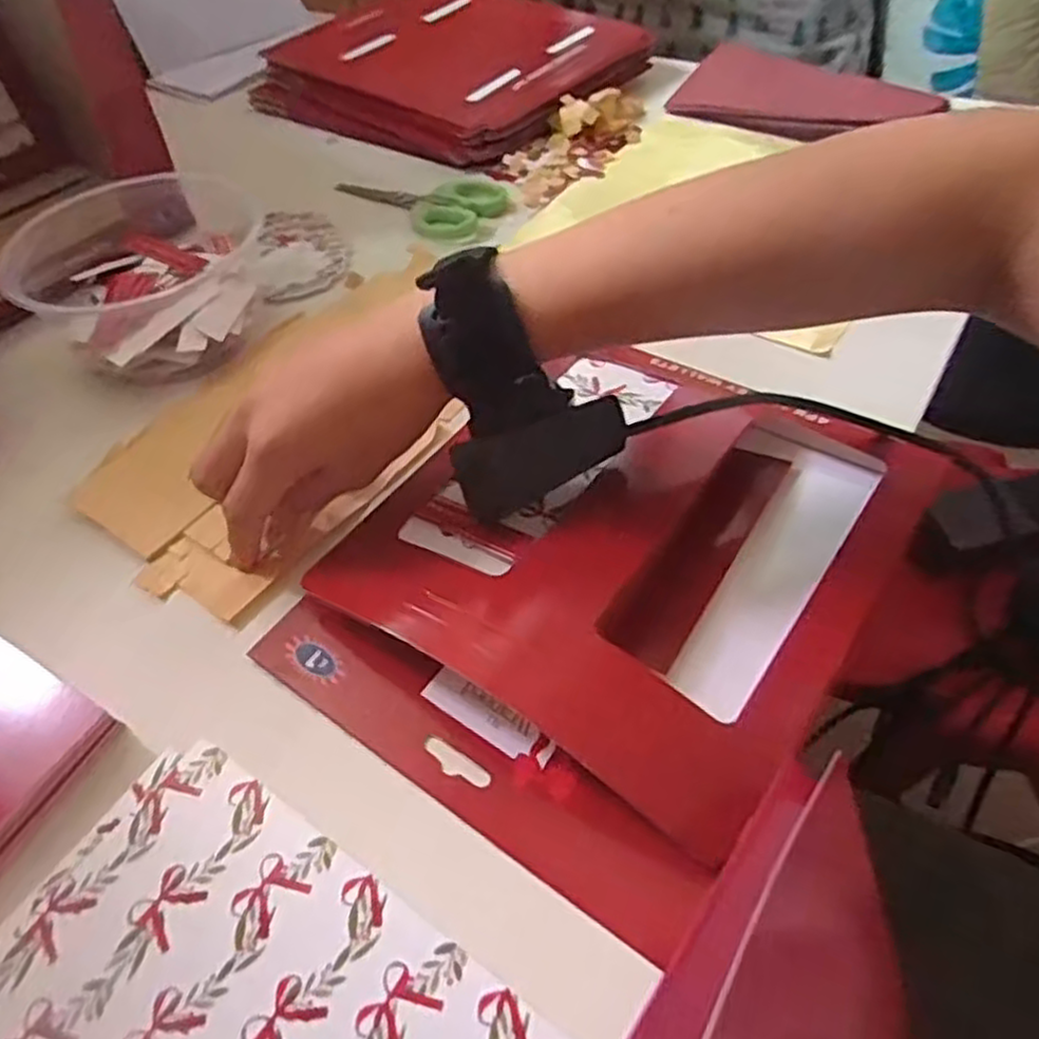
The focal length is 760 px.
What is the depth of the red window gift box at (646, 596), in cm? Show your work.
Endpoints: (405, 480), (800, 746)
Physical size ≈ 20.0 cm
Apparent size = √((800 - 405)² + (746 - 480)²) = 476 px
Depth = focal length × physical size / apparent size = 760 × 20.0 / 476 = 31.9 cm
